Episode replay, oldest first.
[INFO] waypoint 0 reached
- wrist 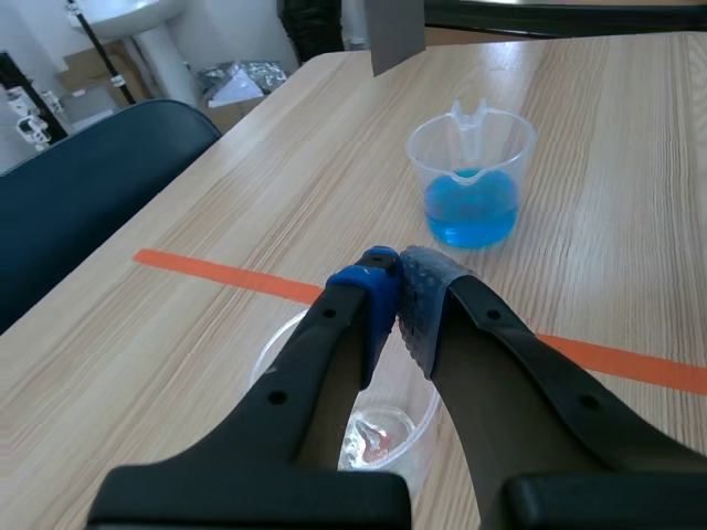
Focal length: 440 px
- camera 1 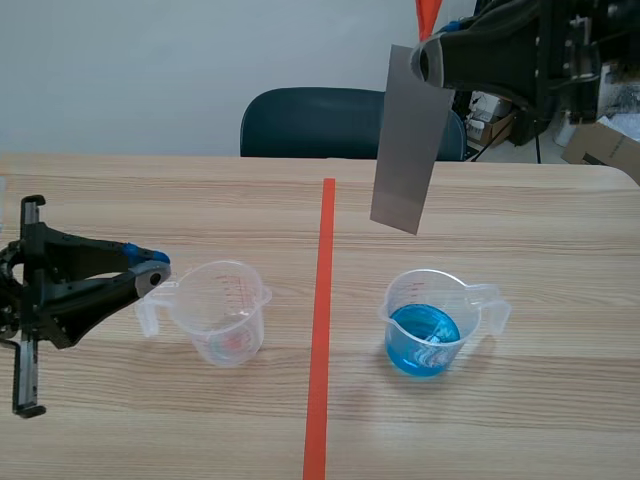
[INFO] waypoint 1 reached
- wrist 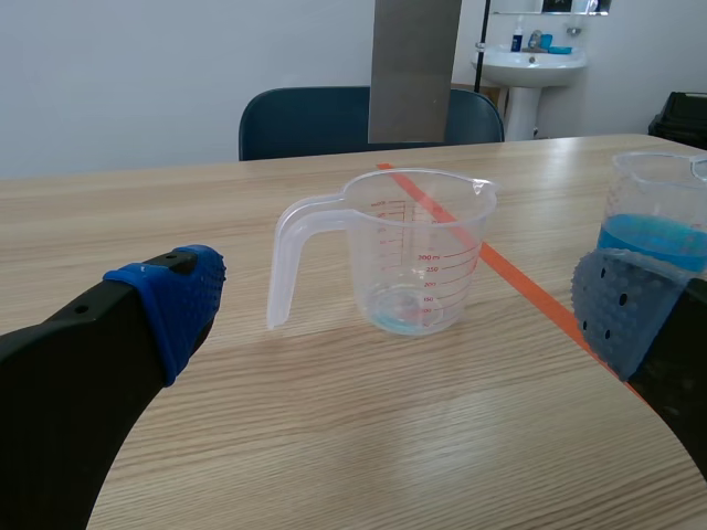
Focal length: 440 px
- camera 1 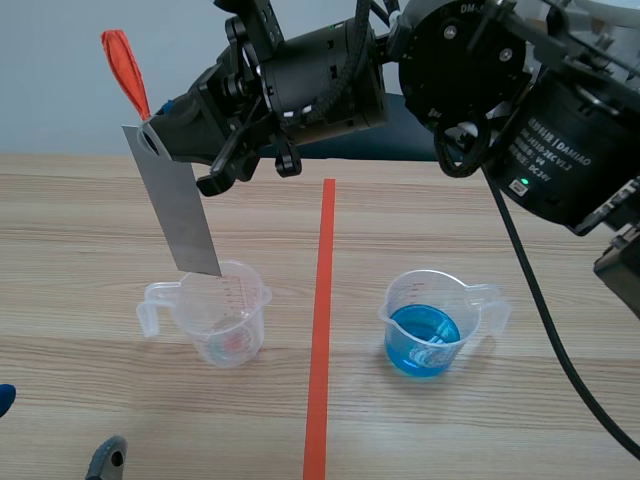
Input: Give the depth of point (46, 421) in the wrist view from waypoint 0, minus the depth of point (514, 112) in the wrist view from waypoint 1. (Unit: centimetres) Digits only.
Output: -190.7
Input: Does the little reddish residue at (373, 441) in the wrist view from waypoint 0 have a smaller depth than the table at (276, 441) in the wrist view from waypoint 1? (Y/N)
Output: N
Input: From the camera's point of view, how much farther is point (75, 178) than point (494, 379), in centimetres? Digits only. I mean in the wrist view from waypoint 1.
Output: 28.6
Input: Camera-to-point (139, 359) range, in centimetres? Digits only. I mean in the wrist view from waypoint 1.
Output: 8.3
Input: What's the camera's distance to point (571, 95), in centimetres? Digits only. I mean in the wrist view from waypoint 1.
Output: 216.3
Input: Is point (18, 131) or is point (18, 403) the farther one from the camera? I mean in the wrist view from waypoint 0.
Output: point (18, 131)
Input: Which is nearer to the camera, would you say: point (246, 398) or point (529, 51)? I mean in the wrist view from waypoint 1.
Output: point (246, 398)
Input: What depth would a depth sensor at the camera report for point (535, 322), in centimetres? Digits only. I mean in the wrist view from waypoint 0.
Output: 30.2
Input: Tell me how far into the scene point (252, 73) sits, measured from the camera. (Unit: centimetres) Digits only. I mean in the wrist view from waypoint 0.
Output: 211.4
